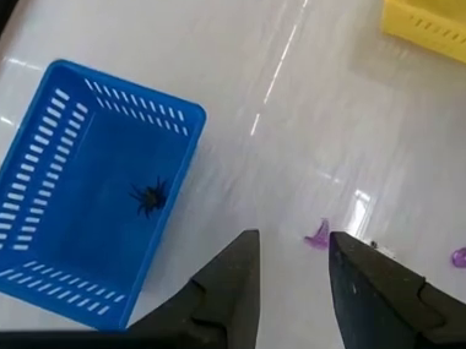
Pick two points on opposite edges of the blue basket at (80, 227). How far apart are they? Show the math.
True span ≈ 15.2 cm
Edges: (37, 305), (126, 80)
Apparent span = √((126 - 37)² + (305 - 80)²) = 242 px
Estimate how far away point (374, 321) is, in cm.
7.5
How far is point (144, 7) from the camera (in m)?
0.33
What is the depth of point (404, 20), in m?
0.29
